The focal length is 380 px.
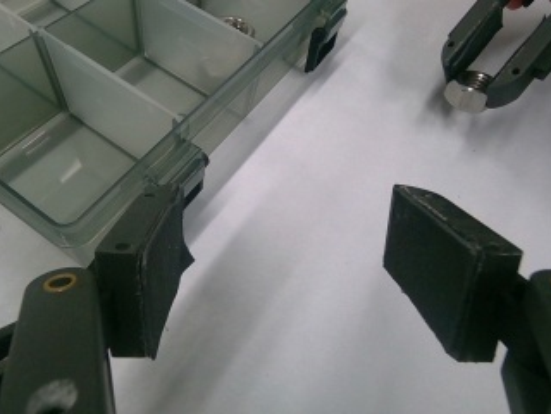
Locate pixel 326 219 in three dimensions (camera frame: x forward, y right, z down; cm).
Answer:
(16.2, 2.1, 0.6)

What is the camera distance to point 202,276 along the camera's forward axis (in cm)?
13.9

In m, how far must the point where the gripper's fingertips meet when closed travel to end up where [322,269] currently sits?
0.049

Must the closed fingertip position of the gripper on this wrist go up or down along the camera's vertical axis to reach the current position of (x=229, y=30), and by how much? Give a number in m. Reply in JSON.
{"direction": "up", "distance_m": 0.071}

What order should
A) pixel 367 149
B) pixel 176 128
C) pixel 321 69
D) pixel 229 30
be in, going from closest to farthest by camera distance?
pixel 176 128 → pixel 229 30 → pixel 367 149 → pixel 321 69

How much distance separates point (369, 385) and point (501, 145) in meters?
0.149

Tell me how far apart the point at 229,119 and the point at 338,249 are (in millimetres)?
70

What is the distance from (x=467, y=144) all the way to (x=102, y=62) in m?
0.185

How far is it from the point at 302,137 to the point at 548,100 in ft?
0.533

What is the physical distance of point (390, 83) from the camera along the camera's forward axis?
0.213 meters

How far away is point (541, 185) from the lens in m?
0.200

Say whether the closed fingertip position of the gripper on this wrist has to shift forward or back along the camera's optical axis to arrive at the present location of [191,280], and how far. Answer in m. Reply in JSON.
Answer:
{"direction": "forward", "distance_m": 0.025}

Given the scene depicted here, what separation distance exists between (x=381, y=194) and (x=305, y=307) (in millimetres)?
66

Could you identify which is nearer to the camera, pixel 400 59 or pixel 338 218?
pixel 338 218

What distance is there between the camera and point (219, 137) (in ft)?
0.526

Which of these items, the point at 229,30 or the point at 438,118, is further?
the point at 438,118

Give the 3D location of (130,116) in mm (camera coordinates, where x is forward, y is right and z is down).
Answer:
(131, -52, -32)

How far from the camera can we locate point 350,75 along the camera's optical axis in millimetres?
210

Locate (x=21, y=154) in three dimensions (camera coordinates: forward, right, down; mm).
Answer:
(143, -102, -21)

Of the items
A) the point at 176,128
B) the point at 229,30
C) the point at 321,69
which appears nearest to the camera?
the point at 176,128

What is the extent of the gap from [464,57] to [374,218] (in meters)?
0.096

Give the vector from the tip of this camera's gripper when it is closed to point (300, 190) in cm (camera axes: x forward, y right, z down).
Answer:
(5.5, 0.9, -0.9)

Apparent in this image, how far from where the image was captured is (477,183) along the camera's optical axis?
0.628 feet

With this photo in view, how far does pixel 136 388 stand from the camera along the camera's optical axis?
0.117 metres

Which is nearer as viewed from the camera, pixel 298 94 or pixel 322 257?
pixel 322 257

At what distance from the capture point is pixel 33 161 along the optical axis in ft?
0.469

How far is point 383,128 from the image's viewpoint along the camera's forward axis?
196mm
